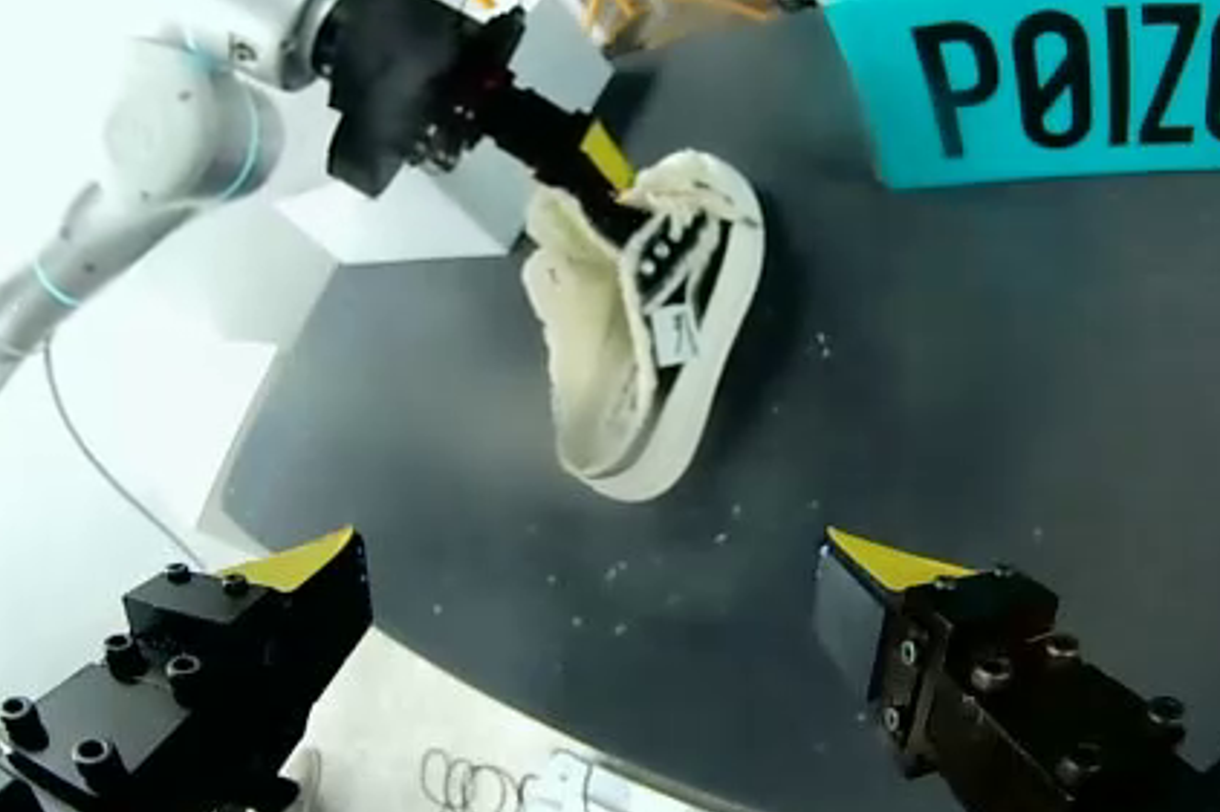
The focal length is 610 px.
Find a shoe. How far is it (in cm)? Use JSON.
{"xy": [637, 325], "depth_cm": 34.0}
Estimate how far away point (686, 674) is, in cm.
28.8
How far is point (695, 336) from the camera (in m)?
0.37
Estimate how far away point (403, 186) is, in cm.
56.2
